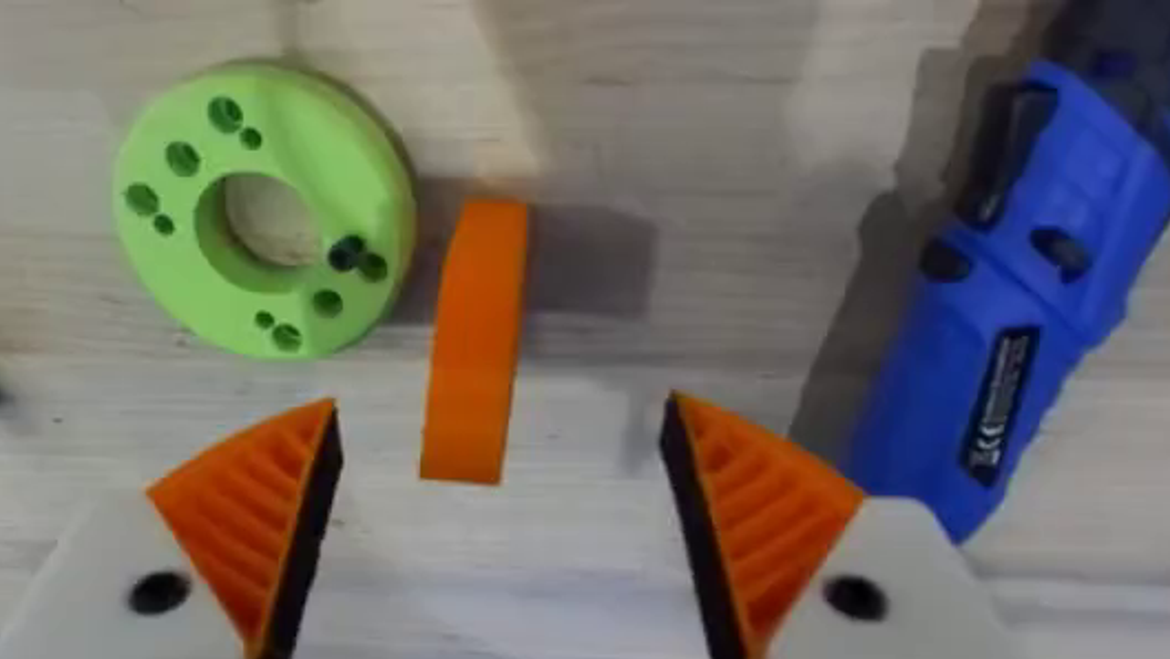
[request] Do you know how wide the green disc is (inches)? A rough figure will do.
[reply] 4 in
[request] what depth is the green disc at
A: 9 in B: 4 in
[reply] A
